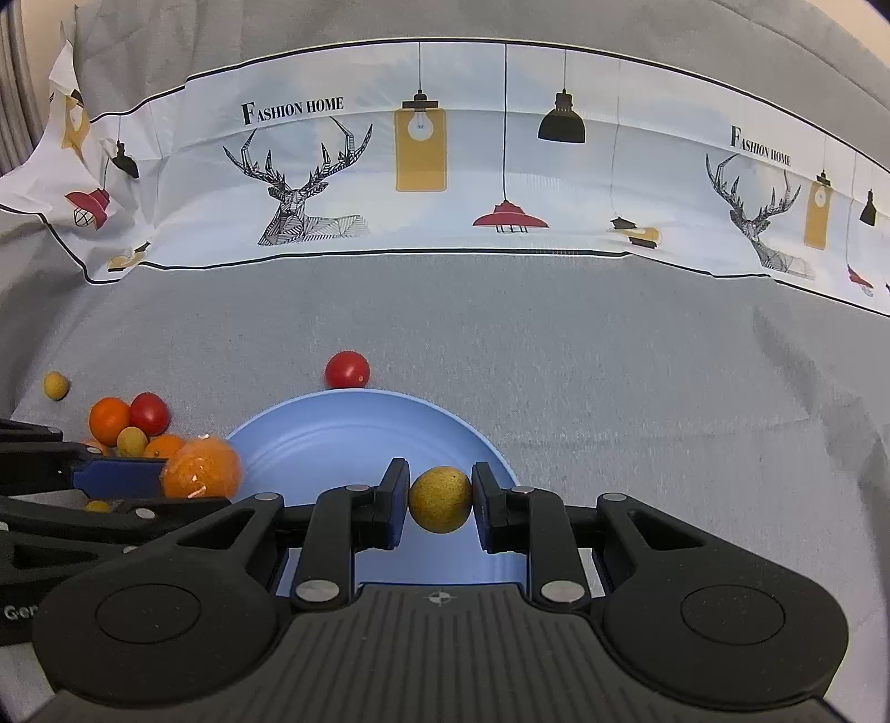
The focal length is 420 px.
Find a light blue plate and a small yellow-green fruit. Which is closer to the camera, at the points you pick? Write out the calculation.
Light blue plate: pixel (307, 445), depth ≈ 25.5 cm
Small yellow-green fruit: pixel (440, 495), depth ≈ 12.8 cm
Depths: 12.8 < 25.5
Closer: small yellow-green fruit
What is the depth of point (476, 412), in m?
0.280
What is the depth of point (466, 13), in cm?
34.5
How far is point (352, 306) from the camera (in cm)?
34.9
